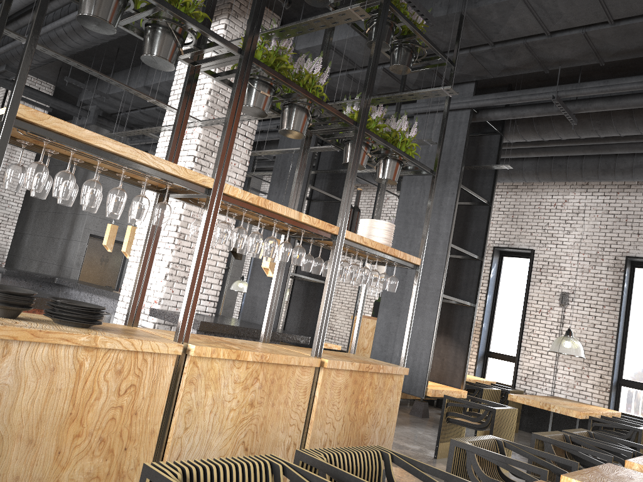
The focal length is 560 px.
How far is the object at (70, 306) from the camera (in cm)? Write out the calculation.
Opposite edges: (46, 302), (105, 307)
Actual size ≈ 32.7 cm
Apparent size = √((105 - 46)² + (307 - 302)²) = 59 px
Depth = focal length × actual size / apparent size = 560 × 32.7 / 59 = 310.4 cm
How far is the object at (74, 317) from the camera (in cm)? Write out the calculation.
Opposite edges: (44, 313), (103, 319)
Actual size ≈ 32.2 cm
Apparent size = √((103 - 44)² + (319 - 313)²) = 59 px
Depth = focal length × actual size / apparent size = 560 × 32.2 / 59 = 305.6 cm
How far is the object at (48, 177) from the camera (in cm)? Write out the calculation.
Opposite edges: (54, 151), (38, 198)
Actual size ≈ 27.6 cm
Apparent size = √((54 - 38)² + (198 - 151)²) = 50 px
Depth = focal length × actual size / apparent size = 560 × 27.6 / 50 = 309.1 cm
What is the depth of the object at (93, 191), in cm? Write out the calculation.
Opposite edges: (99, 162), (96, 212)
Actual size ≈ 29.6 cm
Apparent size = √((99 - 96)² + (212 - 162)²) = 50 px
Depth = focal length × actual size / apparent size = 560 × 29.6 / 50 = 331.5 cm
